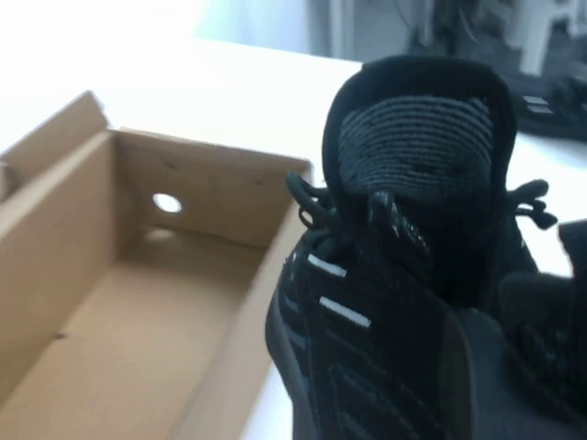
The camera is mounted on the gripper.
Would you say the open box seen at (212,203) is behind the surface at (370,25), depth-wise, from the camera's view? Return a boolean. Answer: false
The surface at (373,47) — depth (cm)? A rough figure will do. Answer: about 180cm
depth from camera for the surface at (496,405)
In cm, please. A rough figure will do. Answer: about 7cm
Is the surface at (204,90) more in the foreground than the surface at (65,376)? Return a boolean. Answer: false
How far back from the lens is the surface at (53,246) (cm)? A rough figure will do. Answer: about 50cm
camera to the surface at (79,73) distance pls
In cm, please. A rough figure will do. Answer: about 77cm
